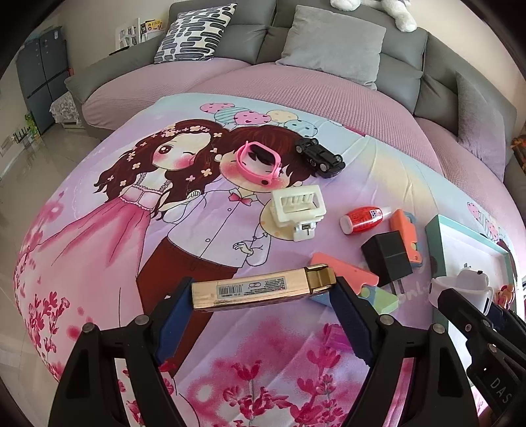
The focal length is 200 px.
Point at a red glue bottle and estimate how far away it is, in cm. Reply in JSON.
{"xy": [360, 220], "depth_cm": 19.4}
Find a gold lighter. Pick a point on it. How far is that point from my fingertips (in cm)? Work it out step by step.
Where the fingertips would meet: at (261, 278), depth ≈ 13.1 cm
Gold lighter: at (282, 286), depth ≈ 10.2 cm
Ahead = object depth − fingertip depth = 10.2 − 13.1 = -2.9 cm
Right of the fingertips ≈ 1.1 cm
Down from the fingertips ≈ -0.3 cm
Distance = √(ahead² + right² + down²) = √((-2.9)² + 1.1² + (-0.3)²) = 3.1 cm
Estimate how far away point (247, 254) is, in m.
0.184
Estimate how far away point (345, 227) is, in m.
0.202
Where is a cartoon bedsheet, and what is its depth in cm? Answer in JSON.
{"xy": [159, 206], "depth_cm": 20.5}
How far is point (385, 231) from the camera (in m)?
0.209
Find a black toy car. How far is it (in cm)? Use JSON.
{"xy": [327, 163], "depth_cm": 22.9}
